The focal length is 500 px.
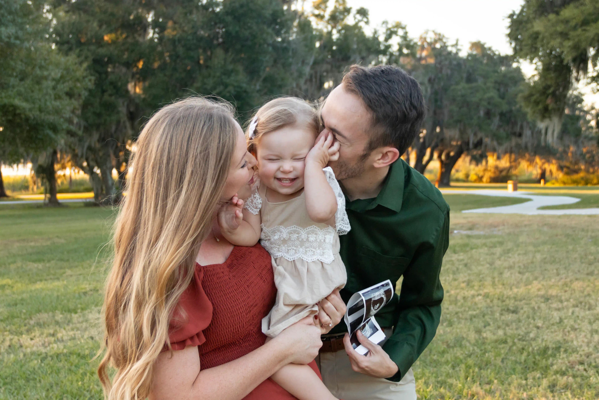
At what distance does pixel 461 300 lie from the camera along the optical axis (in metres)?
6.16

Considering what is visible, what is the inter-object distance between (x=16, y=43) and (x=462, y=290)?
34.9 ft

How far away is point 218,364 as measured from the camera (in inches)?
62.4

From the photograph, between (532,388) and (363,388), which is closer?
(363,388)

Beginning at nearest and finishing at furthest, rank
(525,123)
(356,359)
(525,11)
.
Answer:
(356,359)
(525,11)
(525,123)

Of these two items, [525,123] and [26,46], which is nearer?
[26,46]

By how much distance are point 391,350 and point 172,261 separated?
1.11 m

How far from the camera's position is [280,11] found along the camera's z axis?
818 inches

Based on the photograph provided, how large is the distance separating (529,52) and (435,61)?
23142mm

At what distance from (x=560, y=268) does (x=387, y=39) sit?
74.6ft

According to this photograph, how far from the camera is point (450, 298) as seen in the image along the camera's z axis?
247 inches

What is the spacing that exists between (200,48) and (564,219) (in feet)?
48.4

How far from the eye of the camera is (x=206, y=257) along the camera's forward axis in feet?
5.49

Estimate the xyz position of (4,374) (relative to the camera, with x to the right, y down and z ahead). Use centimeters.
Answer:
(-244, 144, 412)

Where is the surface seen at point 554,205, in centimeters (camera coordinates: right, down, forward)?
(975, 22, 1905)

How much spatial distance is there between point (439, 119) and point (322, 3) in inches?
505

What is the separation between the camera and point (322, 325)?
1.90 metres

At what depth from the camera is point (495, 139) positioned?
34.3m

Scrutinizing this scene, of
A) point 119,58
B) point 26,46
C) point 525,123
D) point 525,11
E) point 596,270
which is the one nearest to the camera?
point 596,270

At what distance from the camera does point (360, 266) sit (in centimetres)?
217

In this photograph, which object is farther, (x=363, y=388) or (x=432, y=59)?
(x=432, y=59)

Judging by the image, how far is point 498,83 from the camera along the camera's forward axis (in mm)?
34656

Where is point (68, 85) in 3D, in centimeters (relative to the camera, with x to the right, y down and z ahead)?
(-768, -382, 1659)
